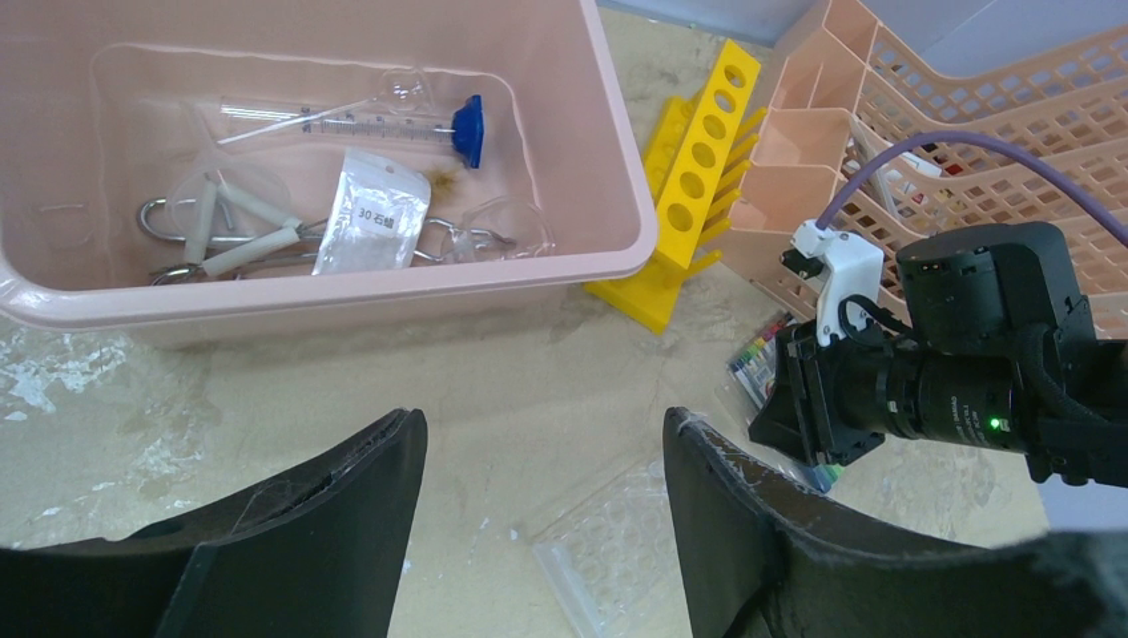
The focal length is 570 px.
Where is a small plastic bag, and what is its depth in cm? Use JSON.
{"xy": [382, 202], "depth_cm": 37.2}
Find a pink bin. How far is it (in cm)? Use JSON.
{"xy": [107, 59], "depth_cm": 31.9}
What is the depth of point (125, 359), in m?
0.319
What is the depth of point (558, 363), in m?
0.433
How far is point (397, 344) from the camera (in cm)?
38.6
